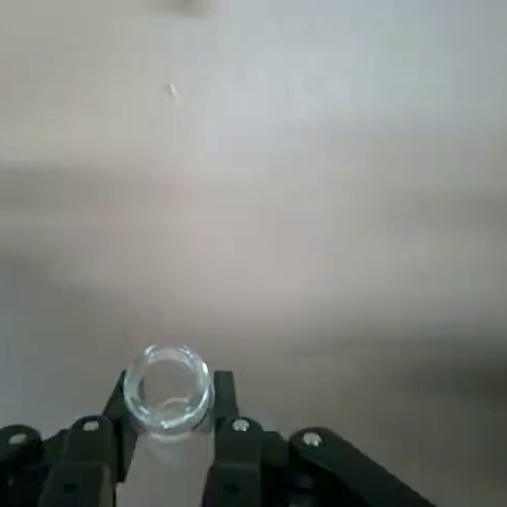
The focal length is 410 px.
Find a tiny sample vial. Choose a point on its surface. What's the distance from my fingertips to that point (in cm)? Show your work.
Where the fingertips would meet: pixel (178, 392), depth ≈ 15.6 cm
Tiny sample vial: pixel (169, 393), depth ≈ 13.4 cm
Ahead = object depth − fingertip depth = 13.4 − 15.6 = -2.2 cm
Right of the fingertips ≈ -0.2 cm
Down from the fingertips ≈ -0.7 cm
Straight-line distance = √(ahead² + right² + down²) = √((-2.2)² + (-0.2)² + (-0.7)²) = 2.3 cm
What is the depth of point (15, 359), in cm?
28.1
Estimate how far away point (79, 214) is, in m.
0.318
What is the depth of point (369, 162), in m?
0.354
